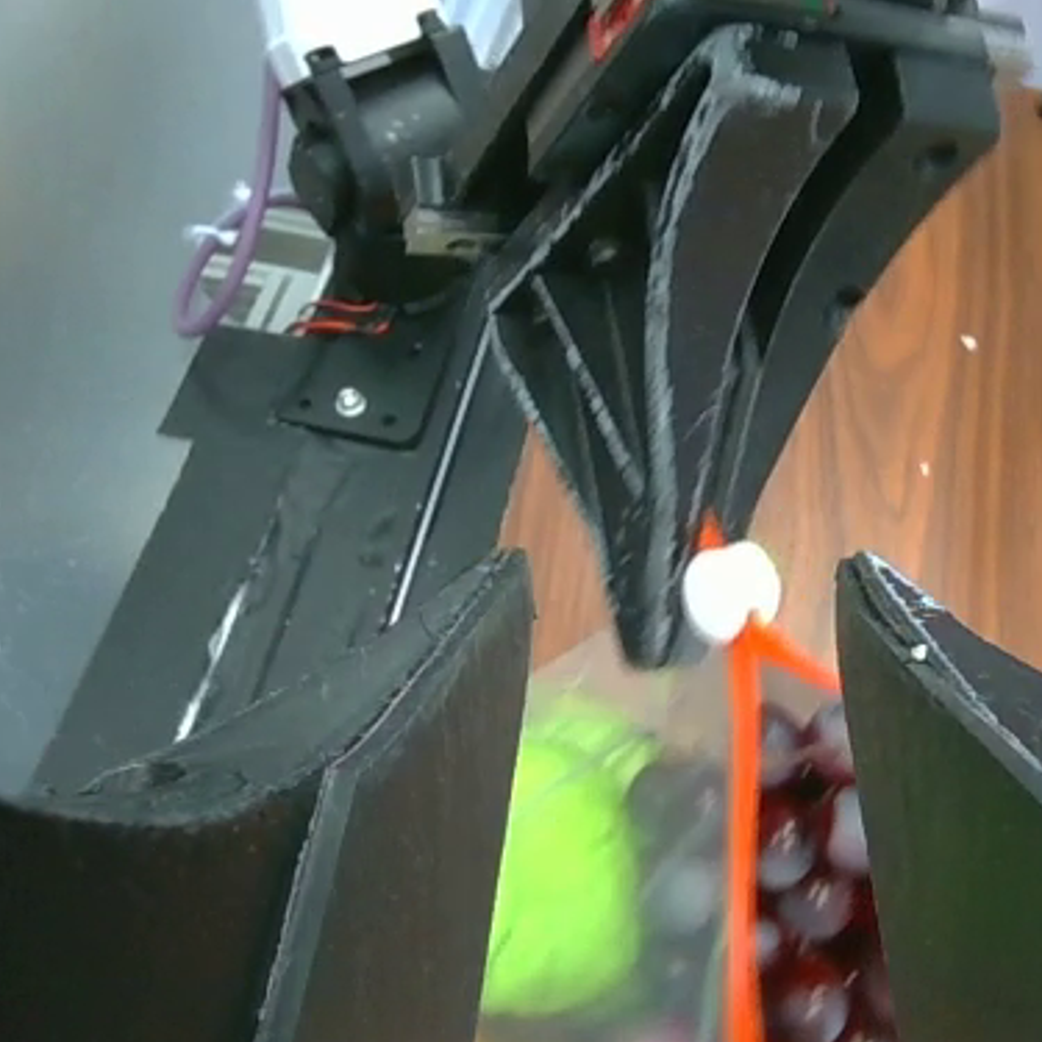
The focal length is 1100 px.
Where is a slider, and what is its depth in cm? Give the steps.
Position in the image: (732, 584)
Edge pixels: (684, 612), (774, 567)
Size in the image = √((774 − 684)² + (612 − 567)²) = 101 px
True size ≈ 1.8 cm
Depth = focal length × true size / size in the image = 1100 × 1.8 / 101 = 19.6 cm
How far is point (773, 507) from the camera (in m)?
0.520
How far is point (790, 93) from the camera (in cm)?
14.9
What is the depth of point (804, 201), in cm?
17.6
